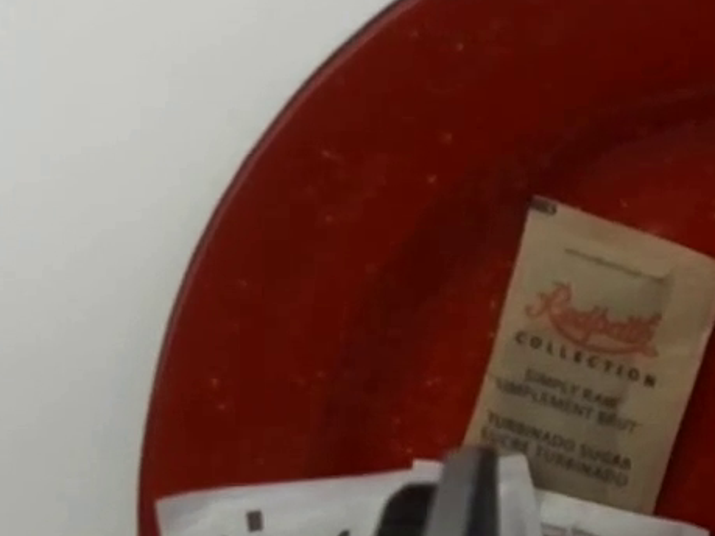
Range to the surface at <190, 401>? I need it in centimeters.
25.0cm

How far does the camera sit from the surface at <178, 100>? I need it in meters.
0.266m

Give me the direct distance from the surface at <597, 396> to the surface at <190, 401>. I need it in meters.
0.085m

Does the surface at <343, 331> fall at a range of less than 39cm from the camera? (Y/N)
Y

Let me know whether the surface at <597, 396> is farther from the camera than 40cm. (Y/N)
N

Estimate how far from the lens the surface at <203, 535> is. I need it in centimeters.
25.2cm

